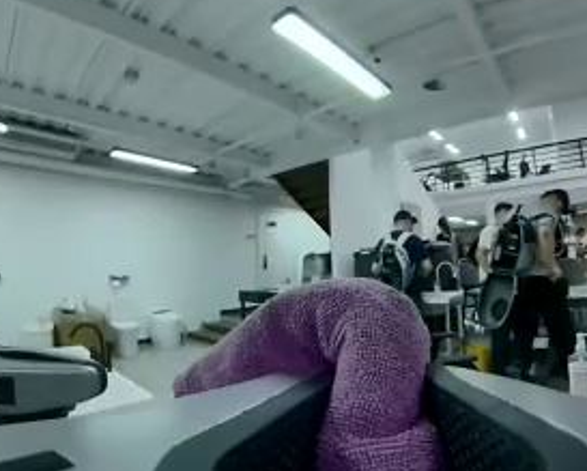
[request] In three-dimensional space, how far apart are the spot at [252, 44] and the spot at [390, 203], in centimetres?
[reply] Around 224.5 centimetres
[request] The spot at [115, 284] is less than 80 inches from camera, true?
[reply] No
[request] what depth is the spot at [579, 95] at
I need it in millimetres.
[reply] Around 2140 millimetres
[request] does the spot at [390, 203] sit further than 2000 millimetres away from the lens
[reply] Yes
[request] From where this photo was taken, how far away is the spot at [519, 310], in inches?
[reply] Around 77.9 inches
